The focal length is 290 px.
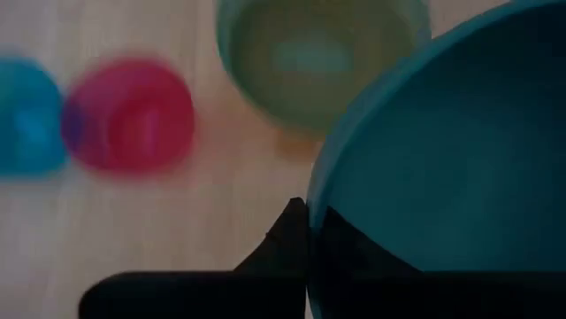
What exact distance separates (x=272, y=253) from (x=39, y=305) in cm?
32.4

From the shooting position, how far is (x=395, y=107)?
0.365 feet

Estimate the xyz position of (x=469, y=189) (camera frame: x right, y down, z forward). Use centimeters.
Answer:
(8.4, 1.2, 12.9)

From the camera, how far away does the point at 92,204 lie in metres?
0.283

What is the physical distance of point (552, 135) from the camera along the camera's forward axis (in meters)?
0.122

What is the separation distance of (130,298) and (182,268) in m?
0.265

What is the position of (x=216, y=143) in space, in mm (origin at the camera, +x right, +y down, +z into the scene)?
(-71, -20, 296)

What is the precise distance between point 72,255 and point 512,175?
0.352 m

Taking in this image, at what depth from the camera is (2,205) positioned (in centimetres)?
28.2

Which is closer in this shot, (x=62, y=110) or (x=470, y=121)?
(x=470, y=121)

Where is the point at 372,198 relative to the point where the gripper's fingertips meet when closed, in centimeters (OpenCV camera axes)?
(2.7, -0.4, 1.2)

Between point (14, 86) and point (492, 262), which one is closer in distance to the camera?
point (492, 262)

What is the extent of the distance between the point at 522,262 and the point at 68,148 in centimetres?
33.4

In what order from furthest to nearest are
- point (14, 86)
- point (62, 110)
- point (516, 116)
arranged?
point (14, 86) > point (62, 110) > point (516, 116)

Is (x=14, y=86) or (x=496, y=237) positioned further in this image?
(x=14, y=86)

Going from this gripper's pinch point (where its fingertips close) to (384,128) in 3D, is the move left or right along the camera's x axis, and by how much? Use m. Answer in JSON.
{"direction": "right", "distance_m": 0.029}

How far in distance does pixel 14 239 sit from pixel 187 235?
16.9cm

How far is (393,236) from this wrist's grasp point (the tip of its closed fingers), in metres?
0.045

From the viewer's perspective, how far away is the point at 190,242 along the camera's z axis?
278mm

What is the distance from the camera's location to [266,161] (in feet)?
0.962

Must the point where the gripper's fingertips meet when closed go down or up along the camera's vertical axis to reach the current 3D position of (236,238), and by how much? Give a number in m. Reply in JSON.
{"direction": "down", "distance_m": 0.055}

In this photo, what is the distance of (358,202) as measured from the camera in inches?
4.70

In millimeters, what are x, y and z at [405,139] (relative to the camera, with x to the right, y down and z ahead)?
(50, -9, 118)

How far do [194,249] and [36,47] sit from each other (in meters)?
0.286

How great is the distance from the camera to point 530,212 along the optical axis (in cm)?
13.1

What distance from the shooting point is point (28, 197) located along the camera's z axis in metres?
0.284

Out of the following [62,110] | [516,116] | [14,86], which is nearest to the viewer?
[516,116]
